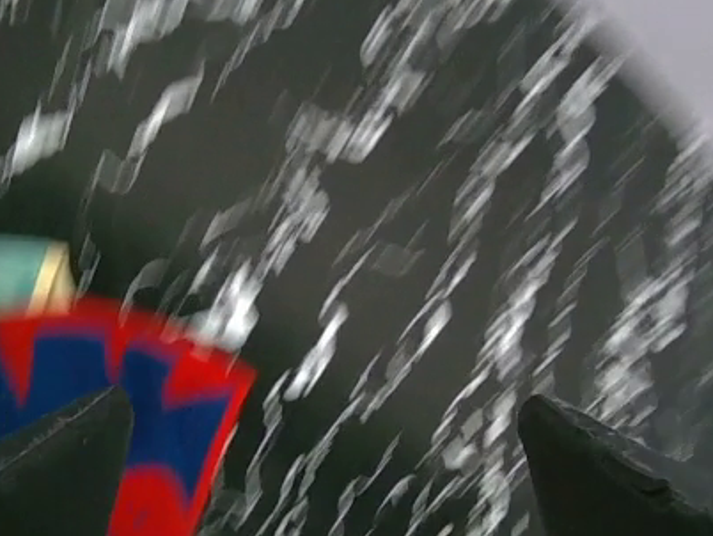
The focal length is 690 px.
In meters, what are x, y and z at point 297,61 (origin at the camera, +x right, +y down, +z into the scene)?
(-0.036, -0.122, 0.420)

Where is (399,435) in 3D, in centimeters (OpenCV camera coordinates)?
(2.4, 9.5, 38.5)

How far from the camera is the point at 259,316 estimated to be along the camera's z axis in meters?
0.36

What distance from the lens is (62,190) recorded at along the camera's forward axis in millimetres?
326

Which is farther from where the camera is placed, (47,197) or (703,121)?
(703,121)

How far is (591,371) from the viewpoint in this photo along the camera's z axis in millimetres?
480

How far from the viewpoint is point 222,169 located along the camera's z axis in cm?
37.3

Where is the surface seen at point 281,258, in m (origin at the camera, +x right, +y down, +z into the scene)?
(-0.041, -0.005, 0.378)

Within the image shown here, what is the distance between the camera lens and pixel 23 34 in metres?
0.34

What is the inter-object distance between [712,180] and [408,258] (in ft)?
1.16

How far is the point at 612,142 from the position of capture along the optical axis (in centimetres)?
56.3

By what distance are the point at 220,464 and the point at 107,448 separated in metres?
0.21

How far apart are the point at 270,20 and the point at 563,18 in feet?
0.88

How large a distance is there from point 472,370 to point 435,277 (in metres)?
0.06

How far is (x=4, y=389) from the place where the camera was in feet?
0.86

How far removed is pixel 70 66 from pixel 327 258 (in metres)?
0.16

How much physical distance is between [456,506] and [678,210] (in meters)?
0.34

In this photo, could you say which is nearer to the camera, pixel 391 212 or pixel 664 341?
pixel 391 212

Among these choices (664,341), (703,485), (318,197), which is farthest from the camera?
(664,341)

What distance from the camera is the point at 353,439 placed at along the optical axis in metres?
0.37

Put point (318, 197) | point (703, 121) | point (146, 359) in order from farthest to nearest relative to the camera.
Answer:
point (703, 121), point (318, 197), point (146, 359)

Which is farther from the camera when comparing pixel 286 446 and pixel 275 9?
pixel 275 9

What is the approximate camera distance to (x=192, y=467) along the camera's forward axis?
1.020ft
